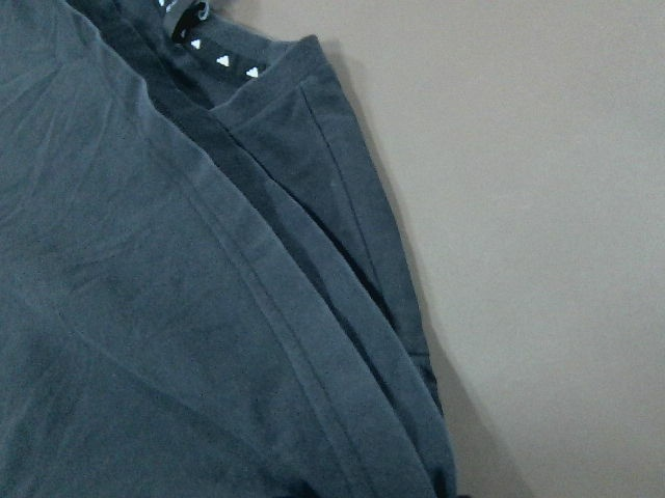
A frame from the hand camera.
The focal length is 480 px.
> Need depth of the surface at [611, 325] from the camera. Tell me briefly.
That's 14.7 cm.
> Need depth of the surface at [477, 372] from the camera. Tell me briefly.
That's 15.8 cm.
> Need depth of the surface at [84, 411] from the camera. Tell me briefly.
That's 20.1 cm.
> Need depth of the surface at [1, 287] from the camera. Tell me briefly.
That's 24.0 cm.
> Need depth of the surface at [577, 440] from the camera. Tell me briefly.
That's 14.2 cm.
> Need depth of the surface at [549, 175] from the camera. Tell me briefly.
That's 16.8 cm.
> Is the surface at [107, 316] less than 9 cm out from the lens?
No
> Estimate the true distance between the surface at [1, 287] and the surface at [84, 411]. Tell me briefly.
About 8.8 cm, straight-line.
